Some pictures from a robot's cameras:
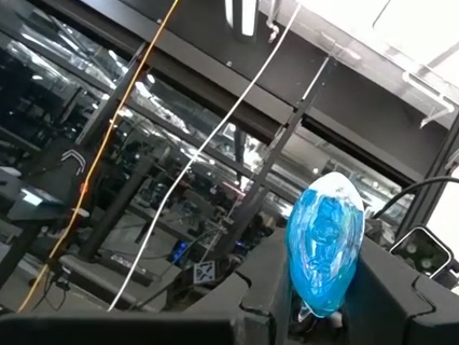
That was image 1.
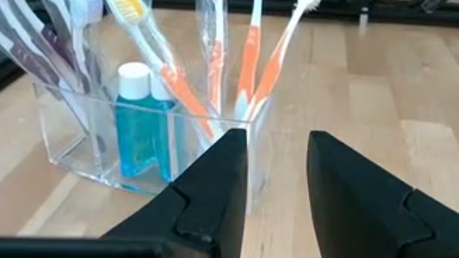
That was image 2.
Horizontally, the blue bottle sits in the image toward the left.
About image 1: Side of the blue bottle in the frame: right.
